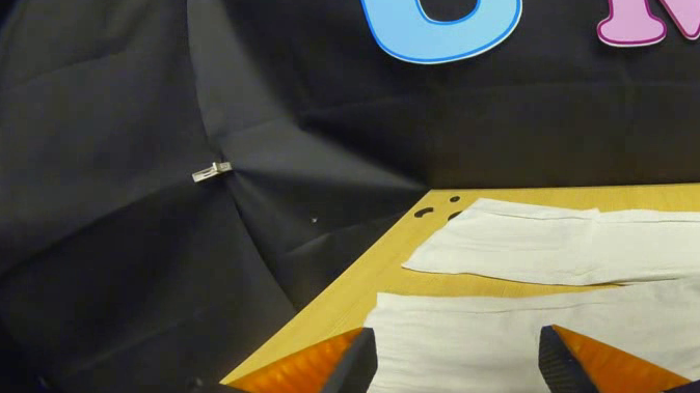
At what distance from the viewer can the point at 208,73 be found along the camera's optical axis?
710mm

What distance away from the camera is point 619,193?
1.559ft

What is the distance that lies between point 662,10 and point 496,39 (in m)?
0.284

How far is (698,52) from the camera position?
9.51 inches

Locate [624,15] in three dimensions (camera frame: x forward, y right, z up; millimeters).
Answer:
(291, 375, 315)

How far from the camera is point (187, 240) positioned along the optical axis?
734 mm

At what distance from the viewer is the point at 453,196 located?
72.7 centimetres

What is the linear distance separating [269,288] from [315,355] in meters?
0.735

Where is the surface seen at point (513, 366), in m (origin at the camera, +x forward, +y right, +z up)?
(0.268, 0.149, -0.203)

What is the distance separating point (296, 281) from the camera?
863 millimetres

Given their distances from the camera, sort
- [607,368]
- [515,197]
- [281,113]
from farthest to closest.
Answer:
[281,113]
[515,197]
[607,368]

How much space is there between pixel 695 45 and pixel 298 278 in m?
1.032

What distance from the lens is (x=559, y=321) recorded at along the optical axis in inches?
11.58

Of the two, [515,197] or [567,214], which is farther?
[515,197]

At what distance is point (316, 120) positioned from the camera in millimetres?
751

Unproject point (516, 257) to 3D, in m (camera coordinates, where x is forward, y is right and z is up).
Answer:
(0.437, 0.240, -0.107)

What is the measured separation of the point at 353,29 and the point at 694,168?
28.04 inches

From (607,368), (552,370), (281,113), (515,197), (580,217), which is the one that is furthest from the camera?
(281,113)

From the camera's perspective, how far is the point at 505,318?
33.6cm

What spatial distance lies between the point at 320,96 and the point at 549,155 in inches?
19.53

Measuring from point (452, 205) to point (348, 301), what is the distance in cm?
34.5

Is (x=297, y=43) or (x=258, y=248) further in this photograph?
(x=258, y=248)

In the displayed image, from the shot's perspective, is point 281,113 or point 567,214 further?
point 281,113
